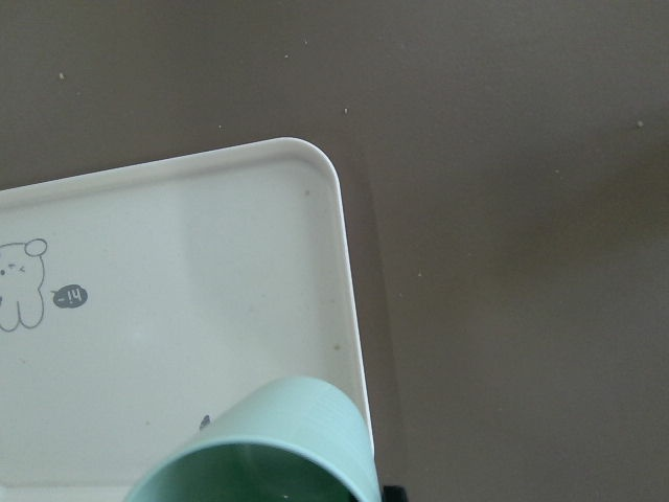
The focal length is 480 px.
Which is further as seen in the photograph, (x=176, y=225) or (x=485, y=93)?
(x=176, y=225)

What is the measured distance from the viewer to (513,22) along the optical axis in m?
0.278

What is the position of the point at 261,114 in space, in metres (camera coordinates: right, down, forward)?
(-0.048, -0.087, 0.311)

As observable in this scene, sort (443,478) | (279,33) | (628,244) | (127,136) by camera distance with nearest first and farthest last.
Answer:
(628,244), (443,478), (279,33), (127,136)

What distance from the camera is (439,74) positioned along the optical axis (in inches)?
11.31

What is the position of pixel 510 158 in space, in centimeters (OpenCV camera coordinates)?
(10.1, -5.2, 27.8)

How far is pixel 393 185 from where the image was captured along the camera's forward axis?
0.293 metres

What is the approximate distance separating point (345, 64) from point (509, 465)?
25.8 centimetres

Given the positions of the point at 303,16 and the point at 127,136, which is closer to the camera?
the point at 303,16

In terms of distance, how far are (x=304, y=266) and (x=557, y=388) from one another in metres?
0.163

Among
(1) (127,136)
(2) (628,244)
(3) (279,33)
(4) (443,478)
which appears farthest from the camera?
(1) (127,136)

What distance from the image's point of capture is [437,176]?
0.287m

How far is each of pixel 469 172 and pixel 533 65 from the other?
69 millimetres

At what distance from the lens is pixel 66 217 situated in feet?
1.117

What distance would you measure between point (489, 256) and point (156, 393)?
0.234 meters

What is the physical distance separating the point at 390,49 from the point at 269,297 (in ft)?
0.559

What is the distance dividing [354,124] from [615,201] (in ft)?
0.506

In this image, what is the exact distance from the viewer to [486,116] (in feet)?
0.923

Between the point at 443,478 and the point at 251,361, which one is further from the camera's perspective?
the point at 251,361

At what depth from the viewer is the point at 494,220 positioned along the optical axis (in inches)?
11.03

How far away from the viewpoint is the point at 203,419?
0.318m

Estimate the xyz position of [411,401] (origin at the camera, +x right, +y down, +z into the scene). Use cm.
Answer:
(4.5, 9.1, 29.0)

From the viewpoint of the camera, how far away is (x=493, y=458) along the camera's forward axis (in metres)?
0.280
